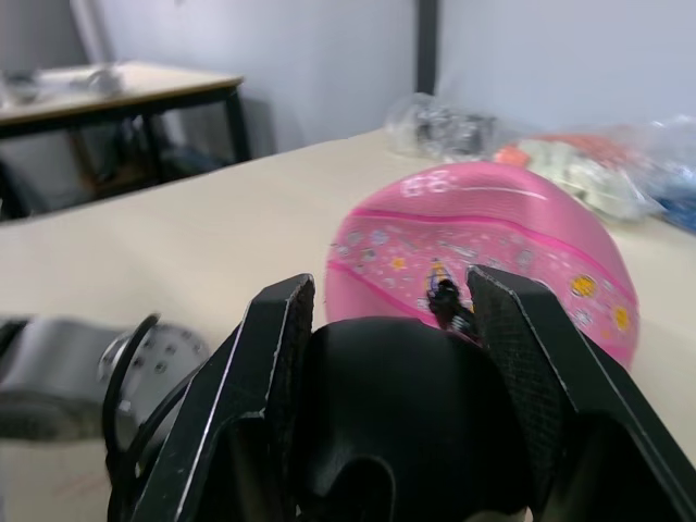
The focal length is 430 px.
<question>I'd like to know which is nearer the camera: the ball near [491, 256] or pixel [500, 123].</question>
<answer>The ball near [491, 256] is nearer.</answer>
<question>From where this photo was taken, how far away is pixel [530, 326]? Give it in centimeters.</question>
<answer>It's 6.7 cm away.</answer>
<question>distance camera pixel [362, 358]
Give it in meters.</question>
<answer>It's about 0.076 m away.</answer>
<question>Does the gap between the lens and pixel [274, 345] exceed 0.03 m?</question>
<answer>Yes.</answer>
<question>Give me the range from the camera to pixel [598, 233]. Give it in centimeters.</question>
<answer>20.0 cm from the camera.</answer>
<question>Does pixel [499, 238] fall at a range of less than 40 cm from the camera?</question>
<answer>Yes.</answer>
